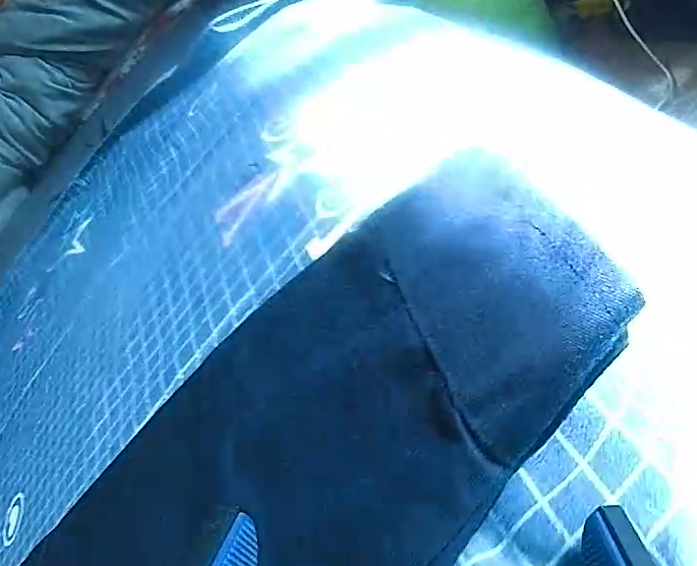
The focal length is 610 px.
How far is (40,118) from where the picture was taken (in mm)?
1023

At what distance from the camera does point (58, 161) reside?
1040 mm

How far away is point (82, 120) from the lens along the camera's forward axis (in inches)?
42.06

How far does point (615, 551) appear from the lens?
82 millimetres

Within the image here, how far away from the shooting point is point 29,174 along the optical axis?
1054mm

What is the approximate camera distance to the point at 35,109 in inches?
39.94

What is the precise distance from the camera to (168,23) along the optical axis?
1046 millimetres
